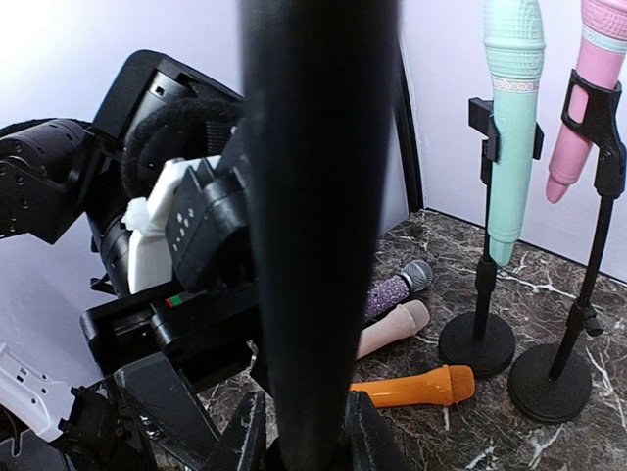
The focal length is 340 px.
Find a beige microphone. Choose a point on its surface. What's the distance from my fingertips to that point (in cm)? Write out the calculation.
Where the fingertips would meet: pixel (305, 407), depth ~ 9.4 cm
Beige microphone: pixel (392, 329), depth ~ 43.5 cm
Forward = object depth - fingertip depth = 43.5 - 9.4 = 34.1 cm
Right of the fingertips ~ 11.9 cm
Down from the fingertips ~ 7.4 cm
Distance = sqrt(forward**2 + right**2 + down**2) = sqrt(34.1**2 + 11.9**2 + 7.4**2) = 36.9 cm
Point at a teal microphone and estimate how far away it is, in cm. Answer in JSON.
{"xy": [511, 118], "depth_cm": 19.6}
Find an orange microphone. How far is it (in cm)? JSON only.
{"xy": [416, 386], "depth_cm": 34.6}
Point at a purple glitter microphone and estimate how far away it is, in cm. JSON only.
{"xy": [397, 287], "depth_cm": 49.6}
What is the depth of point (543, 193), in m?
0.491
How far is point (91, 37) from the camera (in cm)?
35.2
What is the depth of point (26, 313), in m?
0.405
